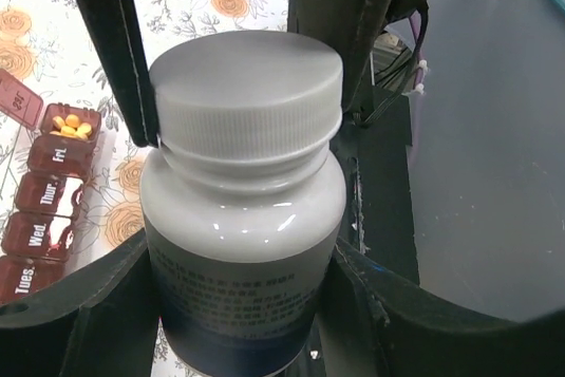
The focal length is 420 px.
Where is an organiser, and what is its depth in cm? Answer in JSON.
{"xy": [38, 237], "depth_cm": 25.7}
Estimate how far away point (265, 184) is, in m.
0.080
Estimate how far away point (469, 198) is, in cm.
40.8
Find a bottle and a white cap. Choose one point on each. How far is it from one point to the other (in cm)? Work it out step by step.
Bottle: pixel (243, 183), depth ≈ 7.9 cm
White cap: pixel (243, 94), depth ≈ 7.3 cm
Difference in the image plane ≈ 1.6 cm
Depth difference = 7.9 - 7.3 = 0.6 cm
Distance = √(difference in the image plane² + depth difference²) = √(1.6² + 0.6²) = 1.7 cm
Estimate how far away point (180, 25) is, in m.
0.394
